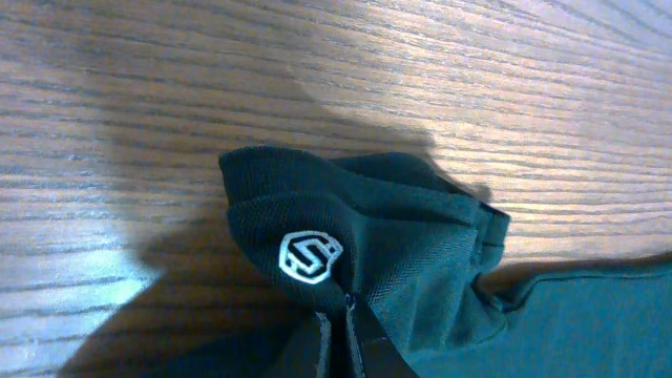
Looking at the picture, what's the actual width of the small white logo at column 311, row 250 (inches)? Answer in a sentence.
The width of the small white logo at column 311, row 250 is 0.6 inches.
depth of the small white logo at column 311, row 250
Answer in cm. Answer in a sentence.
The distance between the lens and the small white logo at column 311, row 250 is 9.4 centimetres.
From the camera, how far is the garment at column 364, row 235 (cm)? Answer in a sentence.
From the lens, the garment at column 364, row 235 is about 12.4 centimetres away.
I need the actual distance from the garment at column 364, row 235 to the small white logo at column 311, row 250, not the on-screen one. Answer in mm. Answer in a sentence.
The small white logo at column 311, row 250 lies at a distance from the garment at column 364, row 235 of about 35 millimetres.
